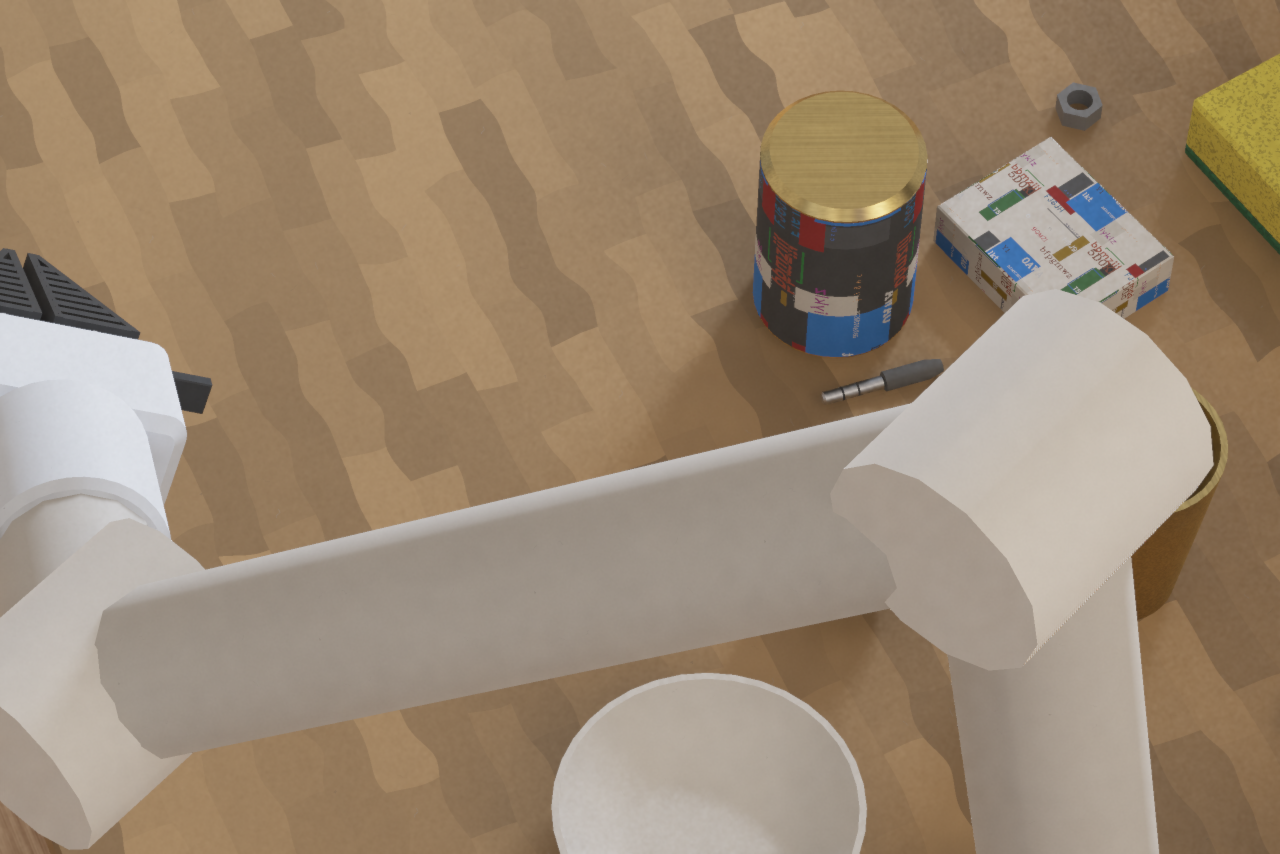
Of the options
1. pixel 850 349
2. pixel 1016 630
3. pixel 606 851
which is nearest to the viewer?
pixel 1016 630

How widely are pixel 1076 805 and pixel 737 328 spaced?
0.744m

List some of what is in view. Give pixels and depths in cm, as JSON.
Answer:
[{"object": "box", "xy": [1051, 235], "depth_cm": 202.0}, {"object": "can", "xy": [838, 223], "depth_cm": 192.6}]

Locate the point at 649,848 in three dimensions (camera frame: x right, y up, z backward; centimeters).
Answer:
(0.4, -17.8, -186.2)

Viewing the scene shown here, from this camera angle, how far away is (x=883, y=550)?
1.231m

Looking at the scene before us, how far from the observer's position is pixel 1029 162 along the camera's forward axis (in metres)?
2.044

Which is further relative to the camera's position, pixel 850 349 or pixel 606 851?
pixel 850 349

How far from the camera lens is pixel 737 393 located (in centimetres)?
200.2

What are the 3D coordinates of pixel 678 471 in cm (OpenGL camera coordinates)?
(1.1, -1.3, -128.0)

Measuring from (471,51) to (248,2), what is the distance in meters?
0.113

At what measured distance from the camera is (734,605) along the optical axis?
1.265m

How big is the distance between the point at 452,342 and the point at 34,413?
530 millimetres

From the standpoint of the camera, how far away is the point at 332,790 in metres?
1.881

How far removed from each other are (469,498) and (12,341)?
443 millimetres

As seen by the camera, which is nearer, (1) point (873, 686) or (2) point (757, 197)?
(1) point (873, 686)

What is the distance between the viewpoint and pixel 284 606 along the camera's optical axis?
4.421 feet

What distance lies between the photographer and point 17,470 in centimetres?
147.7

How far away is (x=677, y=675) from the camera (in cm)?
187.8
